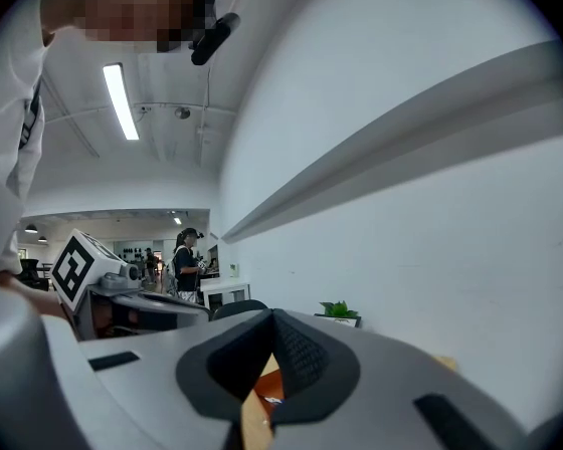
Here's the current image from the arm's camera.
Q: Is point x=290, y=241 nearer the camera than point x=157, y=204 is?
a. No
b. Yes
A: b
Q: Is point x=164, y=244 nearer the camera than point x=206, y=128 is?
a. No
b. Yes
A: a
Q: Is point x=351, y=144 nearer the camera than point x=243, y=279 is?
a. Yes
b. No
A: a
Q: i need the depth for point x=243, y=107
a. 1.62 meters
b. 0.93 meters
c. 0.53 meters
A: a
Q: what's the real distance point x=164, y=244 to point x=351, y=144
a. 5.57 meters
b. 8.83 meters
A: a
